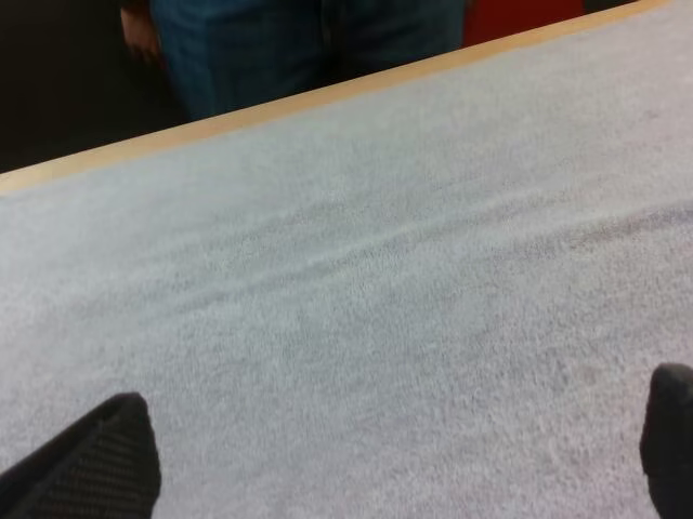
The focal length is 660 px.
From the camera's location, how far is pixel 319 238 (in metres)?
0.53

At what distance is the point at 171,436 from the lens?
1.345ft

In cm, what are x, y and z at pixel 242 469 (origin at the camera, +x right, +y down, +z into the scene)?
(-6.8, 11.5, 38.4)

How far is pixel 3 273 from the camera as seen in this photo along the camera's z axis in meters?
0.57

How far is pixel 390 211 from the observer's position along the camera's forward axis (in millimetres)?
549

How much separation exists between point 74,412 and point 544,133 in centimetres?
45.4

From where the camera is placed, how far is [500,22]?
0.98 metres

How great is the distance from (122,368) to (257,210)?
0.605 ft

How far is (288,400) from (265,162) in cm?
29.7

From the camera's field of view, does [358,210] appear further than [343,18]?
No

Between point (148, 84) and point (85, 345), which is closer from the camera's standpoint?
point (85, 345)

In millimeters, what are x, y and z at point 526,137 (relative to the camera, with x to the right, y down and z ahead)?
(153, -123, 609)

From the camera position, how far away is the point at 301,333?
0.46 metres

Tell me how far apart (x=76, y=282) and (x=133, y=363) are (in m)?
0.12

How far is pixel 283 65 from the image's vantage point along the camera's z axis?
2.581ft

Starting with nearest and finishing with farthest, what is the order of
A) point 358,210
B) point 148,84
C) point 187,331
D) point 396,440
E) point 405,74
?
1. point 396,440
2. point 187,331
3. point 358,210
4. point 405,74
5. point 148,84

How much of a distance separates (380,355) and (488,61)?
1.433ft

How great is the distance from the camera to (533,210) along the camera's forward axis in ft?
1.72

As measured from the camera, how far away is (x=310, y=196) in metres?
0.58

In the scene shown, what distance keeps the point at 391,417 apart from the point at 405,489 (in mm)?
47

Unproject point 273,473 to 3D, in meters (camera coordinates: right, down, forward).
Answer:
(-0.050, 0.116, 0.379)

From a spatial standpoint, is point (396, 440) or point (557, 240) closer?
point (396, 440)

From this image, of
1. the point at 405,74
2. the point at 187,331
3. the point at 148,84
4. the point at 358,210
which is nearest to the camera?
the point at 187,331
